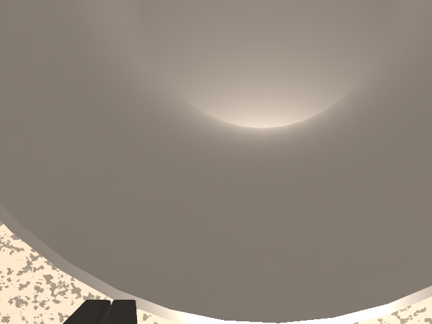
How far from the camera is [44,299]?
140 millimetres

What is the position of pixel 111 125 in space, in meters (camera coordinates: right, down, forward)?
(-0.030, -0.010, 0.114)

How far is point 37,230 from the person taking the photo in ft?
0.310

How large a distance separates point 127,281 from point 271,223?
1.74 inches

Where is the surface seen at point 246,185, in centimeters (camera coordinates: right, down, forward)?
(0.9, 0.7, 12.1)

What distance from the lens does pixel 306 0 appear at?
112 mm

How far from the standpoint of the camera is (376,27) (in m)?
0.114

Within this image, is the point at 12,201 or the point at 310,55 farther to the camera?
the point at 310,55

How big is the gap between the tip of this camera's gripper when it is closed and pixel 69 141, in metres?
0.048

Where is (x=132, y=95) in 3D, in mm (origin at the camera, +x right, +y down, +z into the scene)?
(-25, -20, 117)

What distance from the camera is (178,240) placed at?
11.1 cm

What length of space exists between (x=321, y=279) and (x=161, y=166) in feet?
0.181

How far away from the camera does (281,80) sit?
11.8 cm

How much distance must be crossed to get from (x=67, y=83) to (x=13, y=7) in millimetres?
22

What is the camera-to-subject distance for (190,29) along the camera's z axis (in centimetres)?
11.3

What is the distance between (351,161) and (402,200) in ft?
0.059

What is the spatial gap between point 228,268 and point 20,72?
0.075 m

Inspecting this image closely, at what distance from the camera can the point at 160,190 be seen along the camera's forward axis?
0.116 metres

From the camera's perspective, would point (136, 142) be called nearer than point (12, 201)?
No

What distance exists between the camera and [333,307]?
10.3 centimetres

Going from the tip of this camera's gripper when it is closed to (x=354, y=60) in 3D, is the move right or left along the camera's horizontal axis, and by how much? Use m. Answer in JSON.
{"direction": "right", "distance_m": 0.064}

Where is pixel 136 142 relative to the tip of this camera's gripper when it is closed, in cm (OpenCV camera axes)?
(0.0, -4.2, 2.7)
